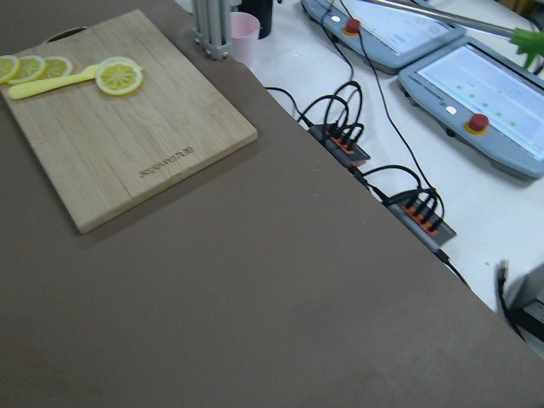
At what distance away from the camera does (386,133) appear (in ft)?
2.17

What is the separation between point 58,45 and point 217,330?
19.09 inches

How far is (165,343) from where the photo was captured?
375mm

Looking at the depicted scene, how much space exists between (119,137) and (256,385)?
332mm

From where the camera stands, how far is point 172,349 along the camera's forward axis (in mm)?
373

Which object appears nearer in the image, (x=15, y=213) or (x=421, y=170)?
(x=15, y=213)

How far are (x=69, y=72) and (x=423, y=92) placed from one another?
1.853 ft

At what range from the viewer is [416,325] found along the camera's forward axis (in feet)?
1.29

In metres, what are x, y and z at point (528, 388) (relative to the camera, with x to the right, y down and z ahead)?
(0.239, 0.174, 0.365)

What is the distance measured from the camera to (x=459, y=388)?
364 millimetres

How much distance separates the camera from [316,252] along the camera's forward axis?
0.43 m

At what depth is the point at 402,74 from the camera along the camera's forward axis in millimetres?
711

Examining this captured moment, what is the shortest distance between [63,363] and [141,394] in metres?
0.08

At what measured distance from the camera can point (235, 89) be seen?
56.2 centimetres

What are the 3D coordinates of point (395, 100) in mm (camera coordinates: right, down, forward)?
(220, -183, 705)

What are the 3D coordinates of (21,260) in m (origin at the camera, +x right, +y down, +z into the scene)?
(-0.266, 0.061, 0.415)

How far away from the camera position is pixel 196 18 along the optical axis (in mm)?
576

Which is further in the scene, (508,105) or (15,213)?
(508,105)

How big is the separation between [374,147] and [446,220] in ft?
0.53

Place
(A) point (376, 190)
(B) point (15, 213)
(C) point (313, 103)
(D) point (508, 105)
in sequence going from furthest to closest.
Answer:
(D) point (508, 105) → (C) point (313, 103) → (A) point (376, 190) → (B) point (15, 213)

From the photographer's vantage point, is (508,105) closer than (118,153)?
No

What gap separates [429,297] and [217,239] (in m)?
0.23

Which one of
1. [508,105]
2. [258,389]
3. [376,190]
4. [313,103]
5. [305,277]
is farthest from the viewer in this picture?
[508,105]
